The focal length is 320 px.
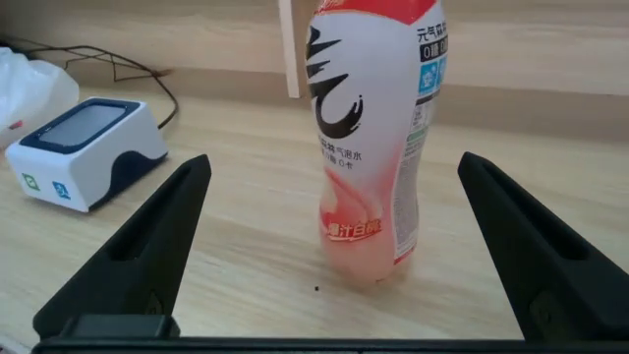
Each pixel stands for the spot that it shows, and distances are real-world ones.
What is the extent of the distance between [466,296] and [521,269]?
0.14 metres

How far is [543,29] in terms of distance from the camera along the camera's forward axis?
389 mm

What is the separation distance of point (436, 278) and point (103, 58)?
853 mm

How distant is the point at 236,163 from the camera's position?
35.6 centimetres

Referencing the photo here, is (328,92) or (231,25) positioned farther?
(231,25)

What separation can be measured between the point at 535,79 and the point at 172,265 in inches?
19.45

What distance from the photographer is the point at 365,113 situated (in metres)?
0.14

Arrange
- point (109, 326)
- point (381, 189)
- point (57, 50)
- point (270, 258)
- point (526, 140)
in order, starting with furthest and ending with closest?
point (57, 50), point (526, 140), point (270, 258), point (381, 189), point (109, 326)

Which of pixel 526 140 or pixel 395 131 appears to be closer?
pixel 395 131

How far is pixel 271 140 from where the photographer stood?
39.1 centimetres

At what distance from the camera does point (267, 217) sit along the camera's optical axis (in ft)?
0.93

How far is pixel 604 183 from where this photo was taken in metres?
0.28

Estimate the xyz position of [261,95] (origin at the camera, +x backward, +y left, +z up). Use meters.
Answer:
(-0.504, 0.080, 0.127)

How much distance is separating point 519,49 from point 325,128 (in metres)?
0.39

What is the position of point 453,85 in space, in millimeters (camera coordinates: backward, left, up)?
(-461, -202, 132)

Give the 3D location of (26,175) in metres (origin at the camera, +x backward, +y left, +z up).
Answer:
(-0.309, 0.278, 0.002)

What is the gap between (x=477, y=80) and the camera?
0.45 m

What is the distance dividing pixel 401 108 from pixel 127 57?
791mm

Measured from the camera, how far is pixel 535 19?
1.269 feet

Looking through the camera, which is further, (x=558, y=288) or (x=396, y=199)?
(x=396, y=199)

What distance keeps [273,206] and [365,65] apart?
19.2cm

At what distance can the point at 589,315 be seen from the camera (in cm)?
6.4

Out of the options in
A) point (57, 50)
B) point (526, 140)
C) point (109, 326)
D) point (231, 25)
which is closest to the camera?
point (109, 326)
